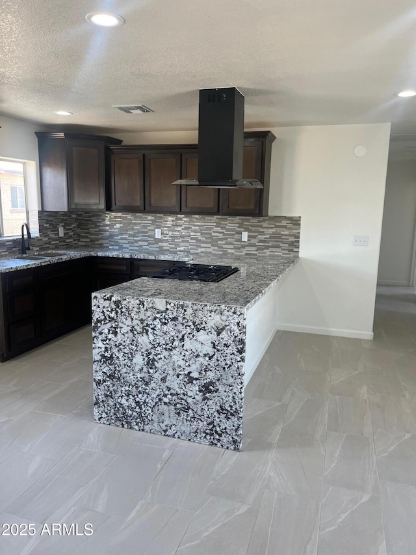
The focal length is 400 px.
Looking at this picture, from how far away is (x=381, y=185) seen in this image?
4355mm

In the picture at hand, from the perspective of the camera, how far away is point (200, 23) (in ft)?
6.55

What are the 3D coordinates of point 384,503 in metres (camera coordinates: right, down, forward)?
(0.91, 1.16, 2.04)

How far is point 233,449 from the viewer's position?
2.47 m

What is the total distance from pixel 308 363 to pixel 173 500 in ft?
7.19

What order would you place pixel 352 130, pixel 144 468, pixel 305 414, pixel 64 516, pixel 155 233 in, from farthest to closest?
pixel 155 233 > pixel 352 130 > pixel 305 414 > pixel 144 468 > pixel 64 516

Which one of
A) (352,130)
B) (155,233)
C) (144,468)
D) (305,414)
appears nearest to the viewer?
(144,468)

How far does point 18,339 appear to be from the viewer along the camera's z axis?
151 inches

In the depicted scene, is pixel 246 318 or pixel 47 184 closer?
pixel 246 318

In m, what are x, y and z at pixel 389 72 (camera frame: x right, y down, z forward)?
(1.21, -1.36, 2.63)

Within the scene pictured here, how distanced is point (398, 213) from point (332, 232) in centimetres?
392

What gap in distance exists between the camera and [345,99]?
132 inches

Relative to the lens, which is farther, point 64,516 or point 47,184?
point 47,184

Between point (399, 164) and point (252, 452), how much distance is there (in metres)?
6.80

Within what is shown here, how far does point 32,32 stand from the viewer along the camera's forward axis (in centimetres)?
214

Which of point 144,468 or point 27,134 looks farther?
point 27,134

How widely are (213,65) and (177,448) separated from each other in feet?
8.06

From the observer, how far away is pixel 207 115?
10.3ft

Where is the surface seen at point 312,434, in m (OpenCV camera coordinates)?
(0.70, 1.05, 2.66)

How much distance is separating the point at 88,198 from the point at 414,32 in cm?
382

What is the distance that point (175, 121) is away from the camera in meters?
4.35

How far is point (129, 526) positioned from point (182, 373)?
0.88 metres

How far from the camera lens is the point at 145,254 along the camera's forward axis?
4906 mm
